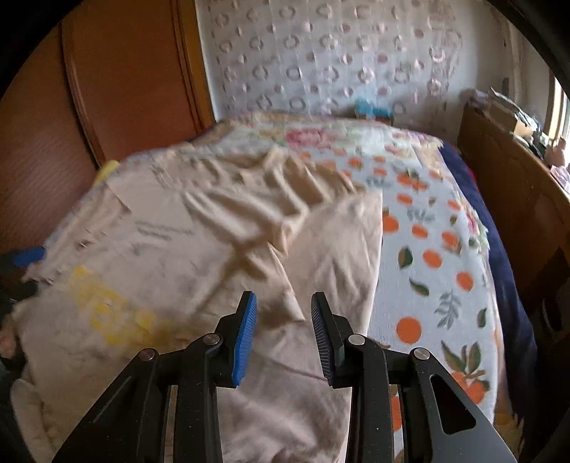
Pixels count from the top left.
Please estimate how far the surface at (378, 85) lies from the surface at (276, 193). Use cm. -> 190.9
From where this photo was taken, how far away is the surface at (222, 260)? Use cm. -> 18.1
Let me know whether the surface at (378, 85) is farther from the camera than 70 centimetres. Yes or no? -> Yes.
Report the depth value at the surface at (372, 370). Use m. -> 0.057
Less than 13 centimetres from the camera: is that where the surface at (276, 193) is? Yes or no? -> No.
